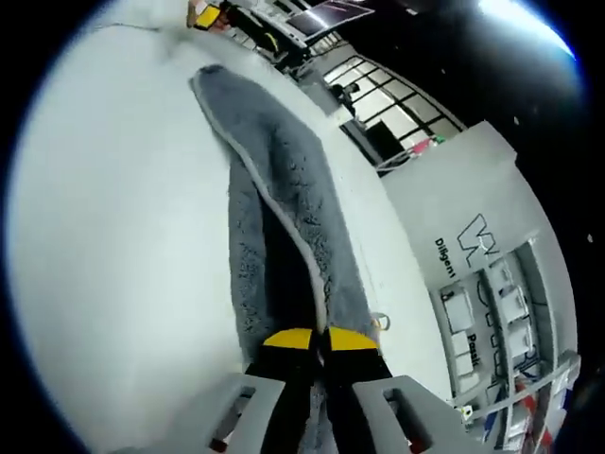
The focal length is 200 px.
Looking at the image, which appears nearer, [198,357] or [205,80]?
[198,357]

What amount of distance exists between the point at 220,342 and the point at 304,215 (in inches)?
5.37

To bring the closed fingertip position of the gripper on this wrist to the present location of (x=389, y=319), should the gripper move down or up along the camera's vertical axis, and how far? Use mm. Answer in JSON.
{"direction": "down", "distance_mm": 67}

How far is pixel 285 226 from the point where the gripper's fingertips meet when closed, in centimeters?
7.9

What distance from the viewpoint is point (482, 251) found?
5.685ft

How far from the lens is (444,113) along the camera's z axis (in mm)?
2649

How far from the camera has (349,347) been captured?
0.084m

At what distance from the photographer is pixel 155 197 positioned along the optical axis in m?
0.086

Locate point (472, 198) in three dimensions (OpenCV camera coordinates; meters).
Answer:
(1.993, -0.487, 1.896)

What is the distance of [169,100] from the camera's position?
0.112 metres

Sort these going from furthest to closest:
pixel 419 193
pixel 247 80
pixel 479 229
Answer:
pixel 419 193, pixel 479 229, pixel 247 80

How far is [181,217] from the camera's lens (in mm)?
97

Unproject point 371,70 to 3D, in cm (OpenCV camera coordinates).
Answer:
(162.7, -471.1, 401.5)

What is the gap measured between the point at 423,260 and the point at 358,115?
364.1 cm

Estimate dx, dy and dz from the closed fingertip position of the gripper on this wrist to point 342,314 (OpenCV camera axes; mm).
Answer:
(14, 12, 36)

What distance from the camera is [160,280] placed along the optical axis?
2.89 inches

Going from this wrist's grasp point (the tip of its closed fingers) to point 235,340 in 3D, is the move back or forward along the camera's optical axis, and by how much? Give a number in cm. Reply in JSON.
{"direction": "back", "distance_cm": 3.7}

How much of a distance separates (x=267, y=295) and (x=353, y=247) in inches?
6.84

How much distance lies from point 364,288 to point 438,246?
2.405m

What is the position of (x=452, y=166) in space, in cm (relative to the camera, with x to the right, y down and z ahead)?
(183.1, -92.4, 205.7)

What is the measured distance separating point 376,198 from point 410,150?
2.210 m

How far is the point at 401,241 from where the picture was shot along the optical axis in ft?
2.083

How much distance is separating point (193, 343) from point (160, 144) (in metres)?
0.127

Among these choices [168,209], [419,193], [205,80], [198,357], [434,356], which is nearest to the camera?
[198,357]

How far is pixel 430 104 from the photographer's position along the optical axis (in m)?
2.874

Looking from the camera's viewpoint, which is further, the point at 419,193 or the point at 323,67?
the point at 323,67

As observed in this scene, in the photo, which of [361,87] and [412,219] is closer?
[412,219]
